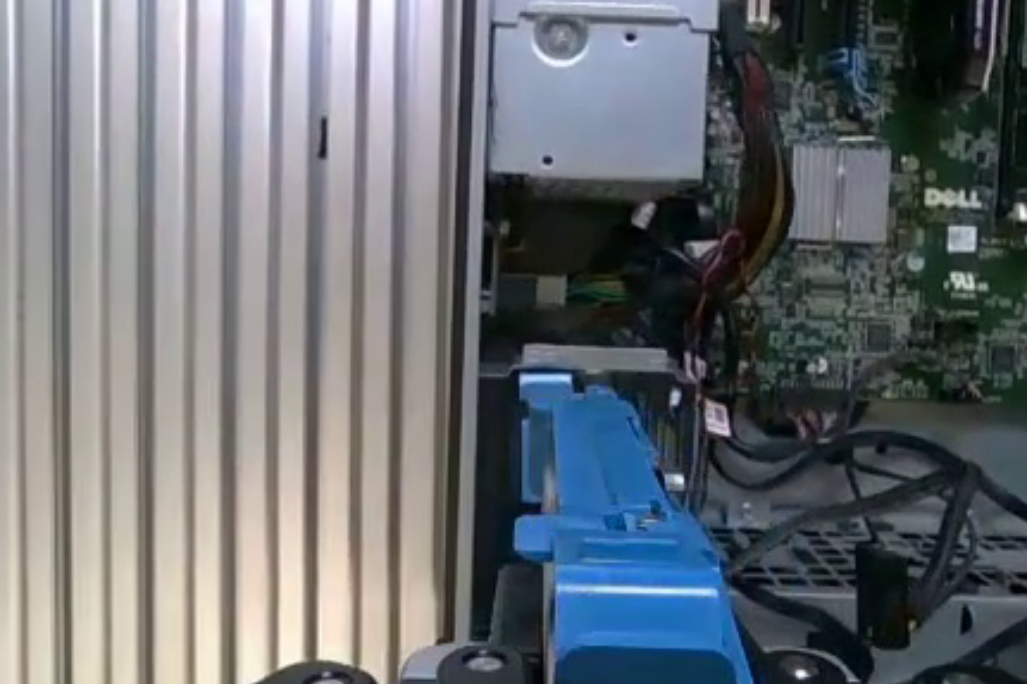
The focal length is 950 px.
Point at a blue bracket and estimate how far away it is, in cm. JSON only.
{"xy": [639, 625], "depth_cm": 9.9}
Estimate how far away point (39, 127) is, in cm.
45.1
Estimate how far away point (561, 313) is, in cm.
34.0
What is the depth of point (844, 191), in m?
0.422
